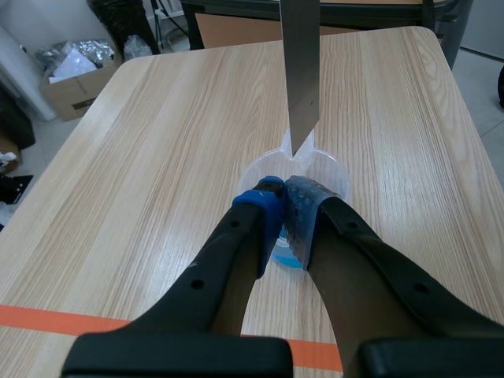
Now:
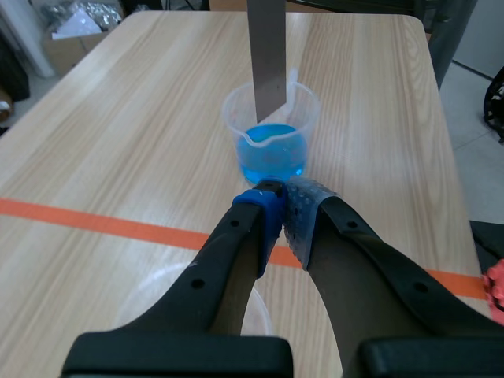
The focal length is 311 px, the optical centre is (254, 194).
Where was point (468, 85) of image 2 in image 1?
[477, 71]
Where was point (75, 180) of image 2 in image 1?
[86, 275]
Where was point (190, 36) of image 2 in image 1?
[186, 81]
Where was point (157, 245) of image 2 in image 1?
hidden
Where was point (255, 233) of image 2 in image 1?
on the gripper
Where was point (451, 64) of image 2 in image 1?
[458, 52]
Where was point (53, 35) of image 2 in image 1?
[51, 78]
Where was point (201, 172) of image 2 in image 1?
hidden
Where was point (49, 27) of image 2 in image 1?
[45, 71]
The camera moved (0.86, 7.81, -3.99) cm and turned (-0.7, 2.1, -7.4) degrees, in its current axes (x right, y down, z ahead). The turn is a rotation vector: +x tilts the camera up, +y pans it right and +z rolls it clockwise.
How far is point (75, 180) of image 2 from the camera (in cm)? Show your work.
Match in image 1: (86, 275)
Lens distortion: small
Corrected for the turn = (86, 275) rotated by (0.7, -2.1, 7.4) degrees = (62, 249)
Disparity in y = 249 − 180 = 69 px
Pixels from centre = 249 − 194 = 55 px
Depth = (focal length × move down − pixels from centre × move ahead) / disparity = (311 × 7.81 − 55 × (-3.99)) / 69 = (2428.91 − (-219.45)) / 69 = 2648.36 / 69 = 38.4 cm
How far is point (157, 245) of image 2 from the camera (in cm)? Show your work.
Match in image 1: hidden, so can't triangulate
Estimated depth ≈ 31.2 cm
